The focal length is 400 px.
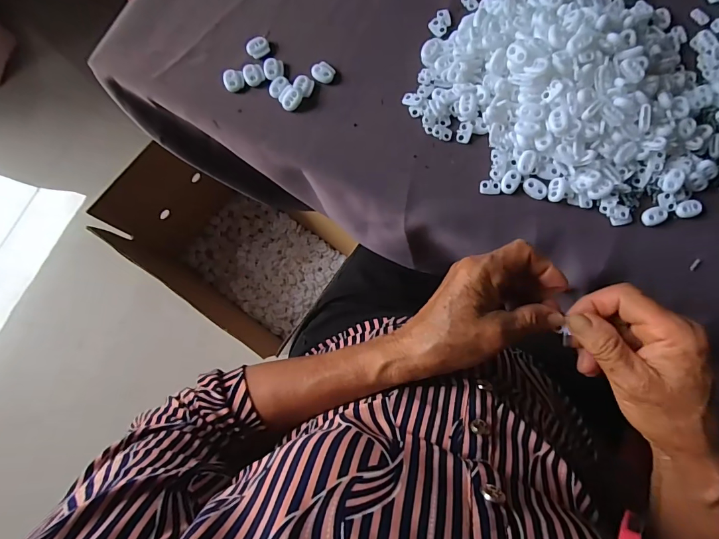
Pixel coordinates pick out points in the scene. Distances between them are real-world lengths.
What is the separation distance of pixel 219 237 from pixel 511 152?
697mm

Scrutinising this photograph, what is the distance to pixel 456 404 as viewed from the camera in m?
0.277

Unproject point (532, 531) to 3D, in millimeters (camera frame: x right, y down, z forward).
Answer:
(86, 130, 201)

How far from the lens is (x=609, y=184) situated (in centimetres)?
35.4

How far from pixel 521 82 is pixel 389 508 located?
34.7 cm

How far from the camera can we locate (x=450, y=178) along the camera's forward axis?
372mm

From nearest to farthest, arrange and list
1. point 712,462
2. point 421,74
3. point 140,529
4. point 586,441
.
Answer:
point 140,529 → point 712,462 → point 586,441 → point 421,74

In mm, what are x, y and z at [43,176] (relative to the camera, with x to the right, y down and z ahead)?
(-976, -289, 1256)

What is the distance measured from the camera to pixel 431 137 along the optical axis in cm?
37.9

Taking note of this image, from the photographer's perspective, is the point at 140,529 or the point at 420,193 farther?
the point at 420,193

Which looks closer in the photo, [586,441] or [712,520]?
[712,520]

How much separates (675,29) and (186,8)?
1.593 feet

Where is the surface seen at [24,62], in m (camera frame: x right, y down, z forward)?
(-0.919, -0.569, 1.114)

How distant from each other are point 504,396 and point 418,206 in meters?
0.174

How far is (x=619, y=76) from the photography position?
1.117 ft

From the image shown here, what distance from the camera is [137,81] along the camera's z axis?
1.282 ft

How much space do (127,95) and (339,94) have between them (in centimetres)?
21.3

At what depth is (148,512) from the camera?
199mm

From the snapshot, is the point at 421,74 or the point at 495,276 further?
the point at 421,74

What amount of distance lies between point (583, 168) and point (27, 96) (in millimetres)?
1445

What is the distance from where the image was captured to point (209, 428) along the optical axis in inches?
11.27

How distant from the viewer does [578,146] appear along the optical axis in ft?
1.148

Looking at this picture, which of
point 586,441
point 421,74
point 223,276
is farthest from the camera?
point 223,276
